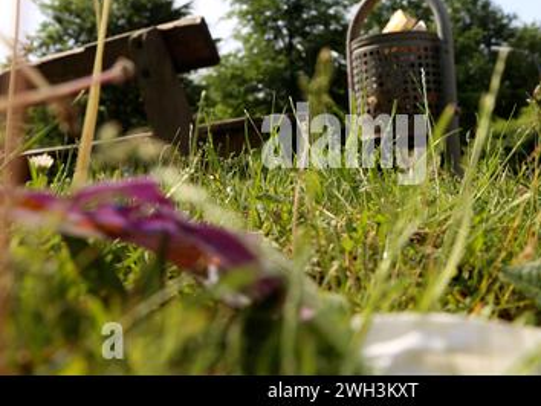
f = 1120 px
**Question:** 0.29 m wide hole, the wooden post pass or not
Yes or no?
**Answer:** yes

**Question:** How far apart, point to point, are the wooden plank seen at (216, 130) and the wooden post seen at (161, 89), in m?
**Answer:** 0.21 m

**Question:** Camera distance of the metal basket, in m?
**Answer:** 4.32 m

